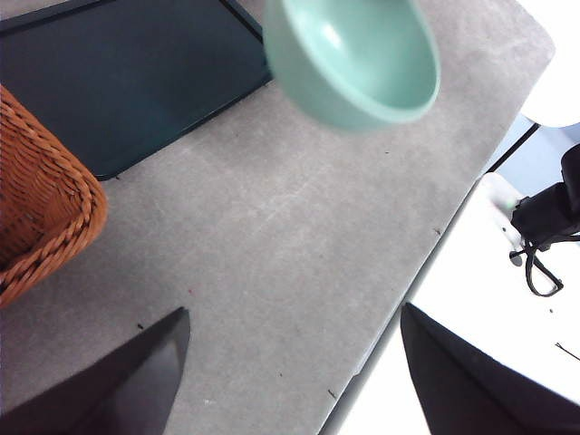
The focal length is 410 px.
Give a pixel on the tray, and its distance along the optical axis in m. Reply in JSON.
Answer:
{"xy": [119, 82], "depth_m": 0.369}

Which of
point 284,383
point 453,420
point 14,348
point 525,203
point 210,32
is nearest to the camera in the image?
point 453,420

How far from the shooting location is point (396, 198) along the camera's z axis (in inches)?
17.84

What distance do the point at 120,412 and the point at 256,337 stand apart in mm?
251

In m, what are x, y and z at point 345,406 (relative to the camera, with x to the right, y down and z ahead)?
(0.040, 0.154, 0.337)

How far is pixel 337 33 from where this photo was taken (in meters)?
0.367

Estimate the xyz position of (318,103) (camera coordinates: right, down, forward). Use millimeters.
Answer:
(15, -80, 289)

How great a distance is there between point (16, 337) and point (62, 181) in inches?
4.12

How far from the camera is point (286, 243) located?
0.374m

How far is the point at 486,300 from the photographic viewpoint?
443 mm

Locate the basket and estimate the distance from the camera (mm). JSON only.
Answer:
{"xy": [36, 218], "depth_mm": 289}

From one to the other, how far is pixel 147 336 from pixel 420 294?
1.164 feet

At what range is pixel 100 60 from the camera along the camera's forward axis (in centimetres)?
37.0

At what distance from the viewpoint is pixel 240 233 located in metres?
0.360

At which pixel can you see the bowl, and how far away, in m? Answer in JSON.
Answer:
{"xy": [353, 59], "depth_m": 0.367}

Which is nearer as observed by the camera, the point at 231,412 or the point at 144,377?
the point at 144,377

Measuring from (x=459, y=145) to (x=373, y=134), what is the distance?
134 mm

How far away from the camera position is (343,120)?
0.298 meters

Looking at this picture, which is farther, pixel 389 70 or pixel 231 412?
pixel 389 70

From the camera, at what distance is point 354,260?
0.396 metres
